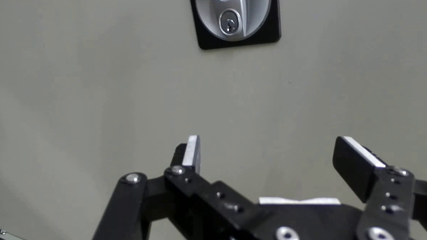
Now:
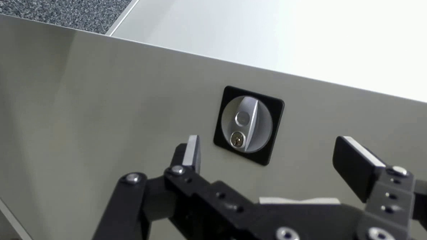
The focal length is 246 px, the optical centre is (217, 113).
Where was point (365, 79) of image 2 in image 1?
out of view
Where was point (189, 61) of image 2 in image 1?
out of view
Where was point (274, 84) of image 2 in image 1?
out of view
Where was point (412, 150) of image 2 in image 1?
out of view
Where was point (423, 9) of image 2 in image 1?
out of view
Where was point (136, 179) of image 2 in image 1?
on the gripper
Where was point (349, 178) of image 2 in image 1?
on the gripper
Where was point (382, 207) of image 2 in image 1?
on the gripper
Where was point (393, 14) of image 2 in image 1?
out of view
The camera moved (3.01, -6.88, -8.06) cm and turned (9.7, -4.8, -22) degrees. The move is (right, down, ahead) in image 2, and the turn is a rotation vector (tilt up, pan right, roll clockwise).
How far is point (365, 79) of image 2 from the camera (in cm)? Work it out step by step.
Same point in image 1: out of view, so can't triangulate
Depth by eye: about 60.0 cm
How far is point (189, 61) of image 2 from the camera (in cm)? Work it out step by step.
Same point in image 1: out of view, so can't triangulate
Depth by eye: about 38.8 cm
